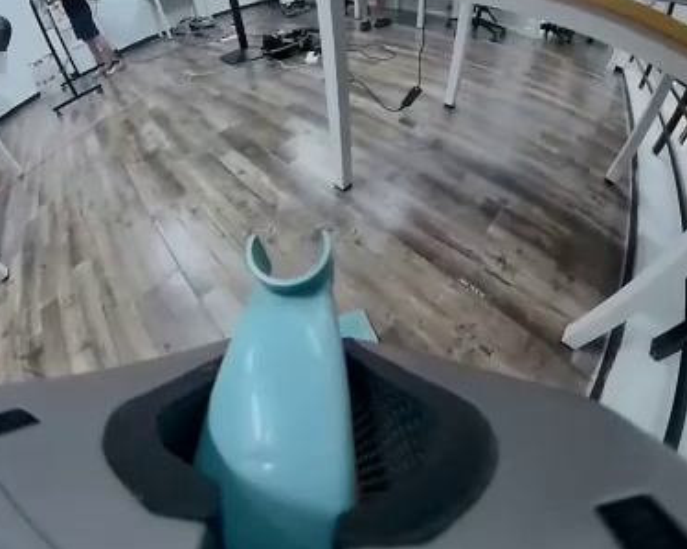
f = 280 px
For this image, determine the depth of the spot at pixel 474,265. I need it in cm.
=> 88.7
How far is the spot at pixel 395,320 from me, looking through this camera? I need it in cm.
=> 81.0
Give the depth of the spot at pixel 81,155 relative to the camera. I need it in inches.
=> 49.6
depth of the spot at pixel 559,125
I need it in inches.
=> 50.6
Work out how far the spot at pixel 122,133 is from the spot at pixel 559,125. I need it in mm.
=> 2800
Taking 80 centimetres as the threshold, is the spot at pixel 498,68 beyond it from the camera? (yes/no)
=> Yes.
